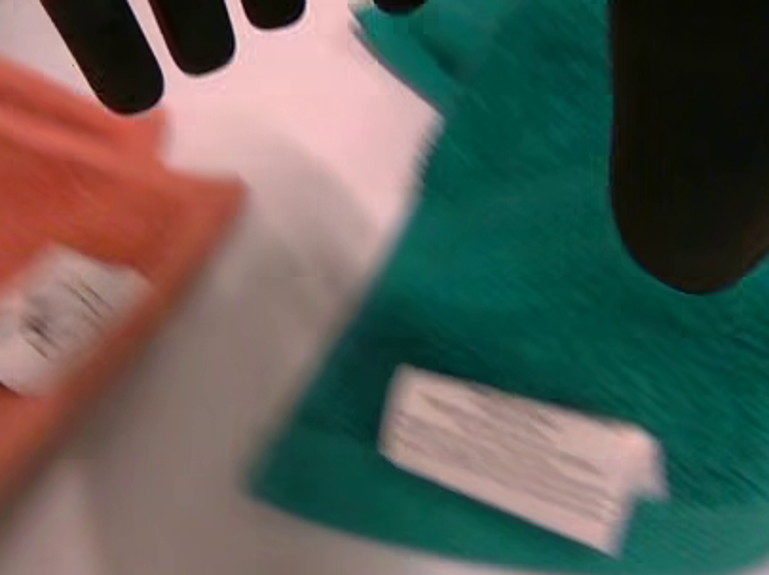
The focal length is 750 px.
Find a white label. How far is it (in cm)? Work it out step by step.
Position in the image: (521, 456)
Opposite edges: (388, 398), (639, 497)
Apparent span = √((639 − 388)² + (497 − 398)²) = 270 px
Physical span ≈ 6.2 cm
Depth = focal length × physical span / apparent span = 750 × 6.2 / 270 = 17.2 cm
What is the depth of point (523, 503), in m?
0.165
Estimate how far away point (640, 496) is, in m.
0.162
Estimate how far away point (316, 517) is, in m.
0.173
